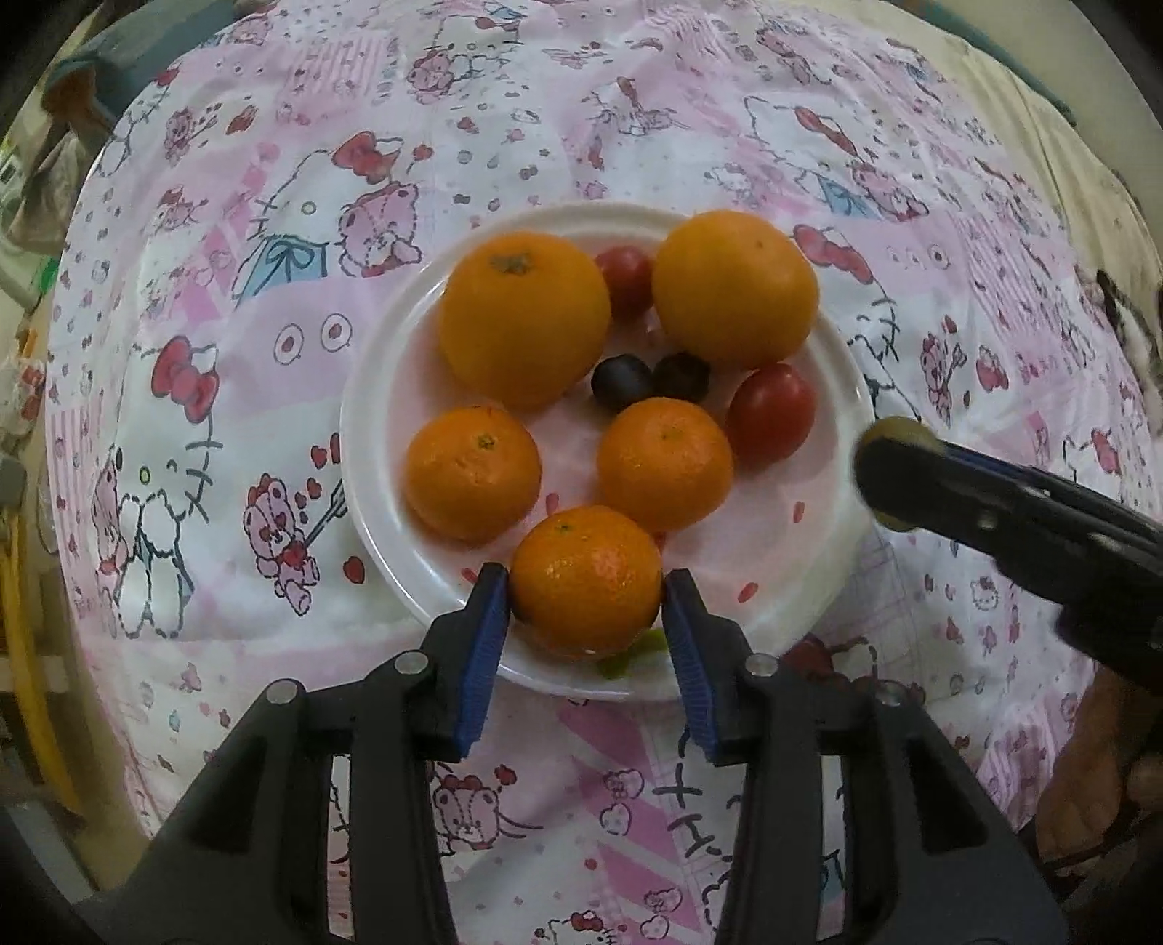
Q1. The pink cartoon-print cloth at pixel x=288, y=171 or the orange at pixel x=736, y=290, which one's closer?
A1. orange

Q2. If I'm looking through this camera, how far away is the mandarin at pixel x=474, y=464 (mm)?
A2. 125

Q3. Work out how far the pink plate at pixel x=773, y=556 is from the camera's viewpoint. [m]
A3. 0.15

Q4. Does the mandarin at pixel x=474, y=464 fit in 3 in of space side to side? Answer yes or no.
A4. yes

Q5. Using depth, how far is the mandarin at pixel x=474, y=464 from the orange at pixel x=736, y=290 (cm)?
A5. 10

